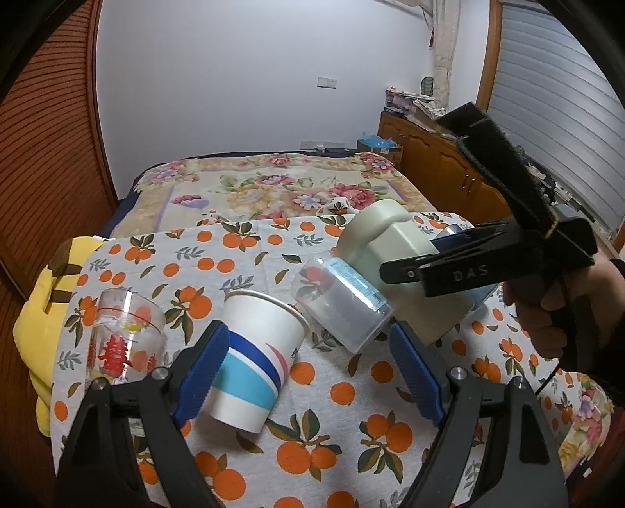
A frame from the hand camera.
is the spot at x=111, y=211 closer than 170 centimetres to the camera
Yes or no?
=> yes
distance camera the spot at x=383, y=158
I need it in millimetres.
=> The spot at x=383, y=158 sits about 1297 millimetres away.
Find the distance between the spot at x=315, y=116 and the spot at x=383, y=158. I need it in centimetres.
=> It's about 94.3 centimetres.
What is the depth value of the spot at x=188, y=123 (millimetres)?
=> Roughly 1533 millimetres.
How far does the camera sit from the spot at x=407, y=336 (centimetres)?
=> About 9.8 centimetres.
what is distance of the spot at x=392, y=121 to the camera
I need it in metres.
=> I'd say 1.830 metres.
